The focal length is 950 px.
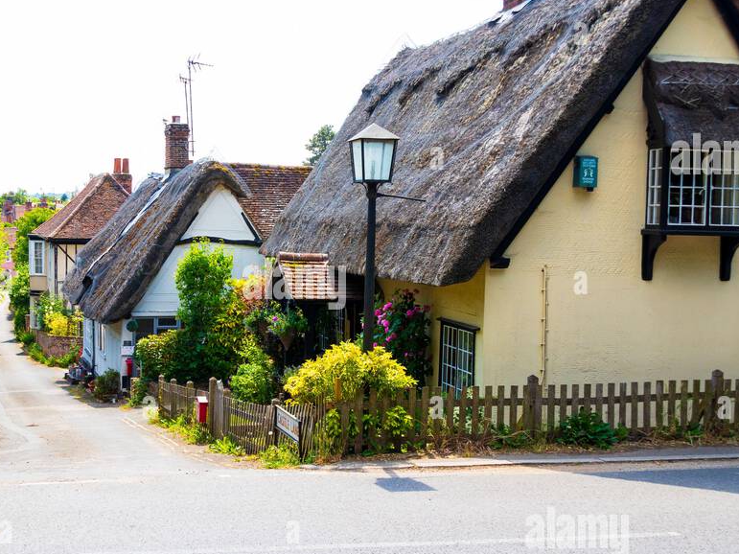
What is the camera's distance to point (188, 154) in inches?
1534

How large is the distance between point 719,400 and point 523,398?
2.86 metres

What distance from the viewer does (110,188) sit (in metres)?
53.5

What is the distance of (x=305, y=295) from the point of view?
59.0 feet

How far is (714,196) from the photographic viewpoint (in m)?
14.4

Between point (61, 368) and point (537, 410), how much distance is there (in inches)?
1432

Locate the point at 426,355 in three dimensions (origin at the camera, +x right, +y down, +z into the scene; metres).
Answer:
(0.93, 1.30, 15.90)

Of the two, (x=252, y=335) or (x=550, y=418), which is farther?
(x=252, y=335)

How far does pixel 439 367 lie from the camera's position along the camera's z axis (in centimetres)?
1565

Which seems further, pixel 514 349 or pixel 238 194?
pixel 238 194

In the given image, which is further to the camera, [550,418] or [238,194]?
[238,194]

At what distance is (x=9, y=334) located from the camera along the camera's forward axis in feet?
207

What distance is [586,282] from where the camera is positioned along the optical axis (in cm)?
1412

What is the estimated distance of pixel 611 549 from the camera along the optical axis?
8007 millimetres

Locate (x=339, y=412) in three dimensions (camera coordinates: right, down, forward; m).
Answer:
(-0.39, 1.76, 12.30)

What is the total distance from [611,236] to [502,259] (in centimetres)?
185

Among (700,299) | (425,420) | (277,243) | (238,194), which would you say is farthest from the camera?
(238,194)

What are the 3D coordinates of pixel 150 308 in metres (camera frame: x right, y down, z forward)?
(-7.33, 1.03, 31.32)

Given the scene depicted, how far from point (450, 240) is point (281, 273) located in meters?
6.98

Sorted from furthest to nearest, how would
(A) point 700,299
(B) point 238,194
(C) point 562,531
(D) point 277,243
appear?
(B) point 238,194 > (D) point 277,243 > (A) point 700,299 > (C) point 562,531

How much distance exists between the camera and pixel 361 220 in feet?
59.3

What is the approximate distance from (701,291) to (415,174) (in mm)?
5273

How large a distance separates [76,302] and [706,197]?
29400 mm
